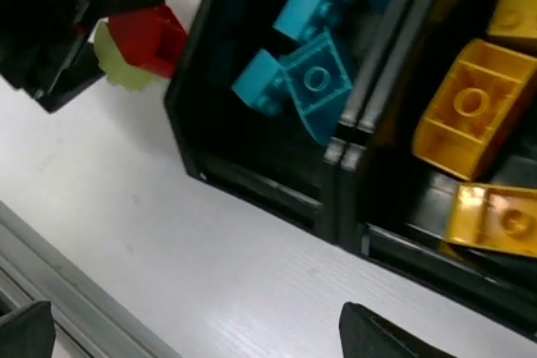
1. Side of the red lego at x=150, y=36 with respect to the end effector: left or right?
left
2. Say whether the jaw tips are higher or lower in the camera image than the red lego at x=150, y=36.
lower
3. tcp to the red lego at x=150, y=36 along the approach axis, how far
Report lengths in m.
0.246 metres
